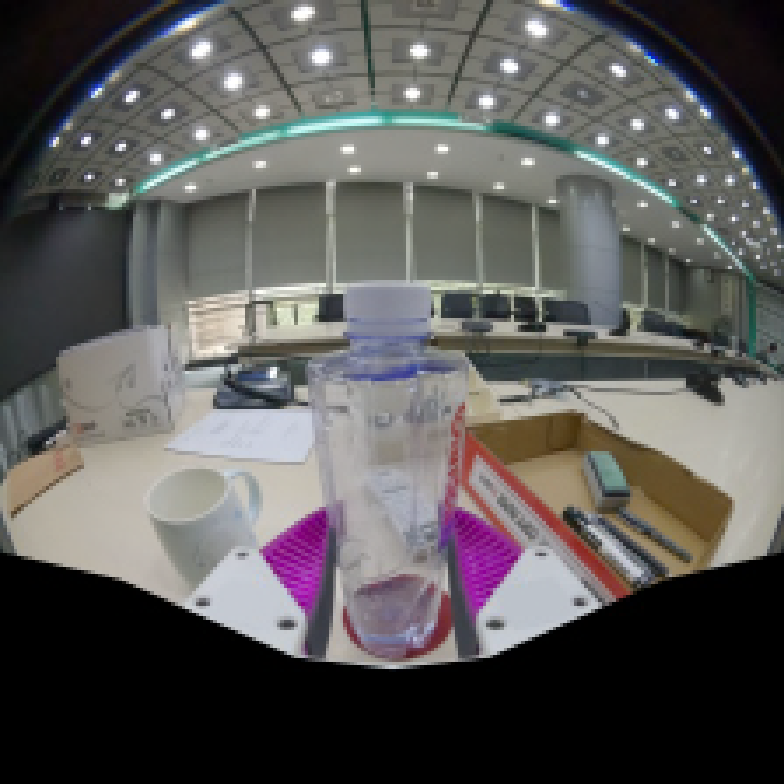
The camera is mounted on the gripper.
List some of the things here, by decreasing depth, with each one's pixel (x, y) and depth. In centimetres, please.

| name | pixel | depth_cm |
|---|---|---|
| black office chair | [523, 306] | 537.4 |
| black office chair | [491, 306] | 512.1 |
| black office chair | [453, 306] | 487.0 |
| black office chair | [330, 306] | 444.2 |
| black office chair | [572, 313] | 307.2 |
| white paper sheet | [246, 435] | 51.0 |
| open cardboard box | [523, 470] | 39.9 |
| green eraser | [607, 474] | 30.8 |
| white mug | [194, 512] | 22.5 |

